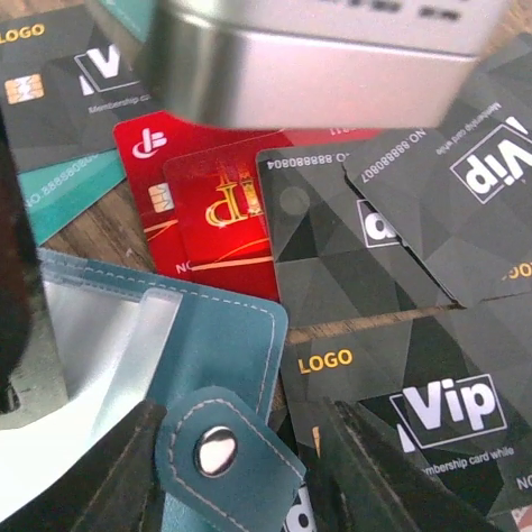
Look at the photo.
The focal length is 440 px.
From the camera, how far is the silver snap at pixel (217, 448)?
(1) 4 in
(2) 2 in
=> 1
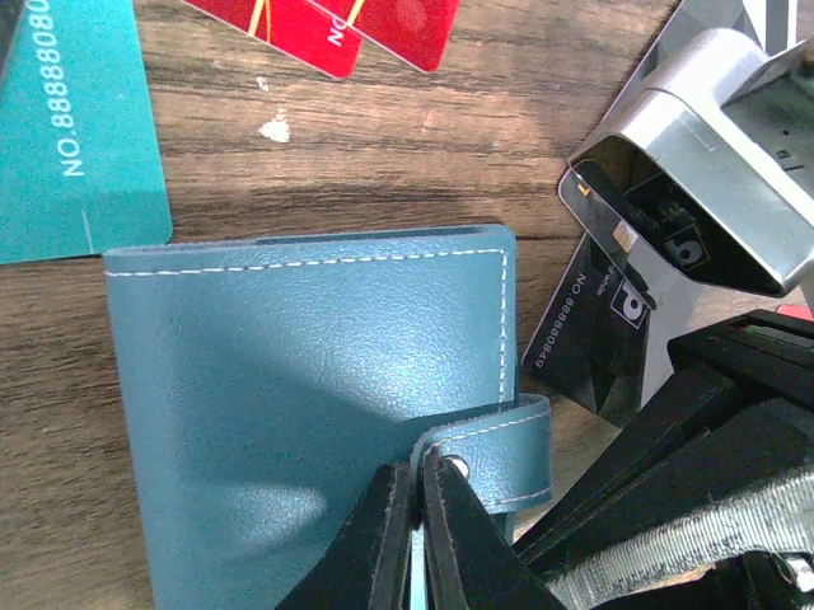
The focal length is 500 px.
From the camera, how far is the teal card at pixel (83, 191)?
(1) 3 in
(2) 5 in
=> 1
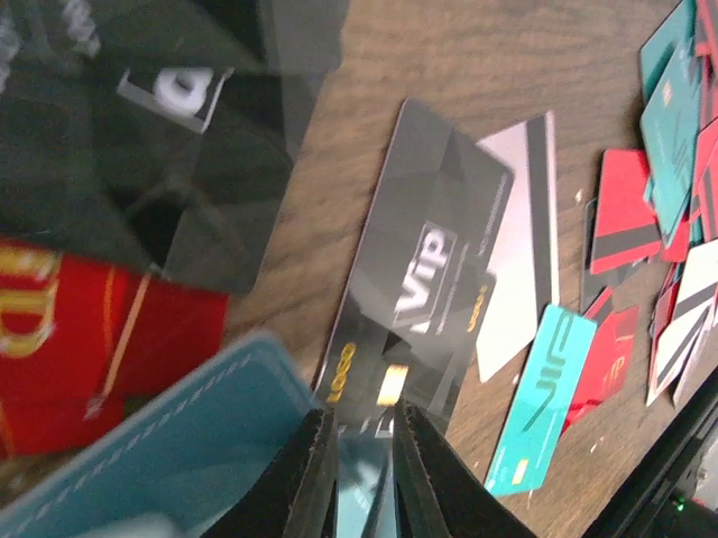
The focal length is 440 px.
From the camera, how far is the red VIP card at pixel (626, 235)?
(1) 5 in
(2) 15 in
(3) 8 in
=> 3
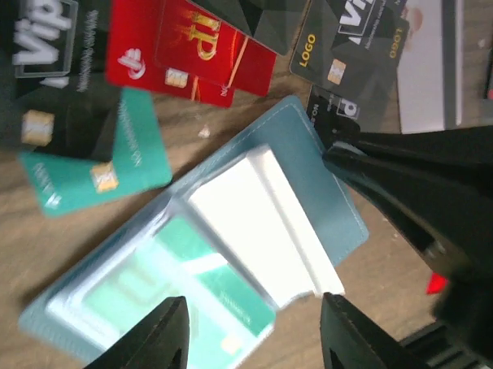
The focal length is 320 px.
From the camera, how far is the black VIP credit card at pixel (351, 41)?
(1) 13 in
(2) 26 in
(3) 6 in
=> 3
